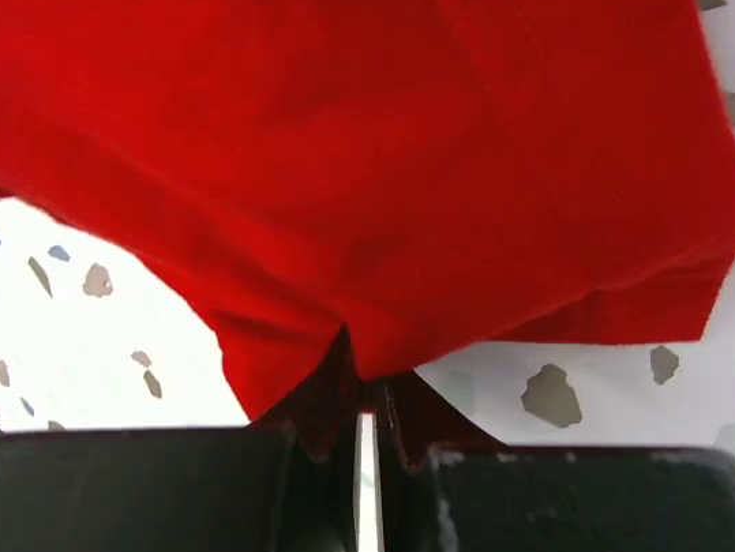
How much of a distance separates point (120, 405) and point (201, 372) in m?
0.06

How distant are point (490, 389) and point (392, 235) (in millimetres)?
54

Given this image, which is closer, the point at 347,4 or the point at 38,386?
the point at 347,4

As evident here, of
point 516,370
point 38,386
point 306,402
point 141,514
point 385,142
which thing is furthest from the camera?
point 38,386

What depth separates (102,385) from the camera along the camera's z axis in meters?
0.23

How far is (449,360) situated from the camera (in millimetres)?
147

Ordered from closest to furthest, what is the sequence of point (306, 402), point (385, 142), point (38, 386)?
point (306, 402) → point (385, 142) → point (38, 386)

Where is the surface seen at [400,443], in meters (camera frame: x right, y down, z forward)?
(0.004, 0.023, 0.072)

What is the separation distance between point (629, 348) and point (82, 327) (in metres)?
0.20

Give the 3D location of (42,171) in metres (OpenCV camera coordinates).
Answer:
(-0.087, -0.028, 0.144)

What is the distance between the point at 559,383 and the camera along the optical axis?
5.34 inches

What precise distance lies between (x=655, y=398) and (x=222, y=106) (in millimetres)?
122

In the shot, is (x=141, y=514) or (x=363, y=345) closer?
(x=141, y=514)

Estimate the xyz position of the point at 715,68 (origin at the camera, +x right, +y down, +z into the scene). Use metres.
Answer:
(0.060, -0.036, 0.090)

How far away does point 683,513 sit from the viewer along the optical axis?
3.1cm

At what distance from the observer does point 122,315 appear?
0.20 metres

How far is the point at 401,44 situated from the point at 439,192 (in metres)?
0.03

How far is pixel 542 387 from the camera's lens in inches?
5.45

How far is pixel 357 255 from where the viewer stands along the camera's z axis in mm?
126

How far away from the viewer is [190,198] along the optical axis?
136 mm

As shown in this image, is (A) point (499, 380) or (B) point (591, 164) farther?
(A) point (499, 380)

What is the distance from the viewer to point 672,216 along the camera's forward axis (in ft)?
0.33

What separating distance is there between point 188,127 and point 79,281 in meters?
0.11
